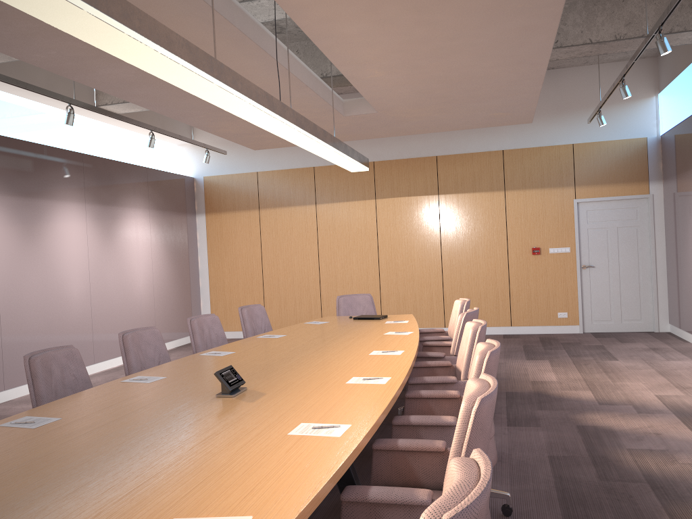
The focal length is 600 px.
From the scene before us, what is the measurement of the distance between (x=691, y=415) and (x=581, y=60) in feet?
20.2

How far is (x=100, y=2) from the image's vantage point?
2.21 metres

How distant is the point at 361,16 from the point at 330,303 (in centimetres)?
702

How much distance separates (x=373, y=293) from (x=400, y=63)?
18.9ft

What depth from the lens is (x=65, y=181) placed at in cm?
790

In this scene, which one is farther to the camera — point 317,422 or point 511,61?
point 511,61

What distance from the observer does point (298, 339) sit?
17.3ft

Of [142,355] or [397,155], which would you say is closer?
[142,355]

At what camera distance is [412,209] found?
10.2 m

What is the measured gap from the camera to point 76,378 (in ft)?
13.3

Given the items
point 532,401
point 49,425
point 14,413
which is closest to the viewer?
point 49,425

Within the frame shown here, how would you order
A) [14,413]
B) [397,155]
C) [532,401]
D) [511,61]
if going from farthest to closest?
[397,155] → [14,413] → [532,401] → [511,61]

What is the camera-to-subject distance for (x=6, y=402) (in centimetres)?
675

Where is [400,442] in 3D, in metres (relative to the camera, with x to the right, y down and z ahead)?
(0.25, 0.83, 2.71)

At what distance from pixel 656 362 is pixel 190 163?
8.38 m

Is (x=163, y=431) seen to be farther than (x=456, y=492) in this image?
Yes

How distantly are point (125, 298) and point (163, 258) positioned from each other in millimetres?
1264

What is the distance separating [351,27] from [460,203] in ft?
20.1

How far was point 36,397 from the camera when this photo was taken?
3.71 metres

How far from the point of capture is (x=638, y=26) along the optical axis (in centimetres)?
680

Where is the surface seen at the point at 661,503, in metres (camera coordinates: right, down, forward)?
(1.77, 1.37, 3.36)

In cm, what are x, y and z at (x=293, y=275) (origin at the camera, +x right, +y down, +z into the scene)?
(-94, 29, 1081)

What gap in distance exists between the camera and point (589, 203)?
9590mm
